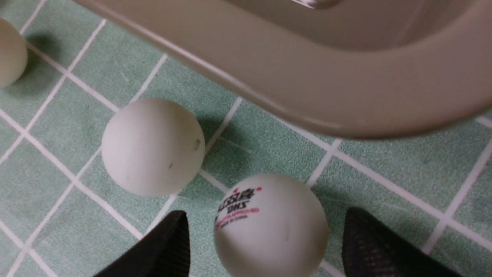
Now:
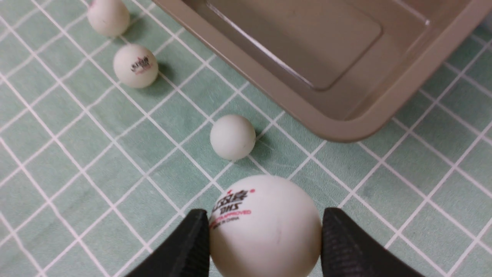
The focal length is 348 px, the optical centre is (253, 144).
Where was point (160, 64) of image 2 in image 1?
[37, 37]
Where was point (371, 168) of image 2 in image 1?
[479, 152]
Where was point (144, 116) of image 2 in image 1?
[21, 135]
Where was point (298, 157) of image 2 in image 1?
[306, 158]
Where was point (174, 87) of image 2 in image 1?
[62, 70]
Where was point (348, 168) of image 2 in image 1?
[425, 161]
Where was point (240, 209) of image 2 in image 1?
moved
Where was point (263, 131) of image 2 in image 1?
[227, 118]
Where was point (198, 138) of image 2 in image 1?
hidden
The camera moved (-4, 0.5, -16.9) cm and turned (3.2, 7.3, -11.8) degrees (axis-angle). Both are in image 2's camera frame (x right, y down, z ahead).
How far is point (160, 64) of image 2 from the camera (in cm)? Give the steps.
Match in image 1: (37, 37)
Lens distortion: small
With the camera's turn undone = (37, 37) rotated by (-3.2, -7.3, 11.8) degrees = (3, 0)
Shift in x = 3 - 160 = -157 px
Pixels from centre = 3 - 253 = -250 px
Depth = (focal length × move right - pixels from centre × move ahead) / shift = (348 × (-4) - (-250) × (-16.9)) / (-157) = (-1392 - 4225) / (-157) = -5617 / (-157) = 35.8 cm
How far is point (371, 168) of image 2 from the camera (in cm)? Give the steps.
Match in image 1: (479, 152)
Lens distortion: small
With the camera's turn undone = (479, 152) rotated by (-3.2, -7.3, 11.8) degrees = (414, 209)
Shift in x = 414 - 371 = 43 px
Pixels from centre = 414 - 253 = 161 px
Depth = (focal length × move right - pixels from centre × move ahead) / shift = (348 × (-4) - 161 × (-16.9)) / 43 = (-1392 - (-2720.9)) / 43 = 1328.9 / 43 = 30.9 cm
